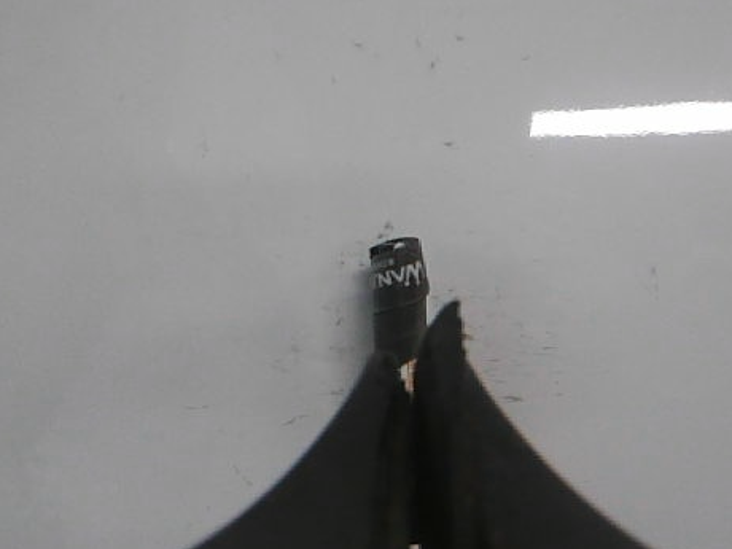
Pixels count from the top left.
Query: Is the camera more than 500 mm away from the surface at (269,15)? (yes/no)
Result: no
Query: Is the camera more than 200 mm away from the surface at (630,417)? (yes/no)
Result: yes
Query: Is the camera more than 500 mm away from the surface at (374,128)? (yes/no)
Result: no
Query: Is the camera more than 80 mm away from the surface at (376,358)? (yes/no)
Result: yes
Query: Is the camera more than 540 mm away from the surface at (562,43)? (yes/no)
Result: no
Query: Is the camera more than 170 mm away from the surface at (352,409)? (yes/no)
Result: no
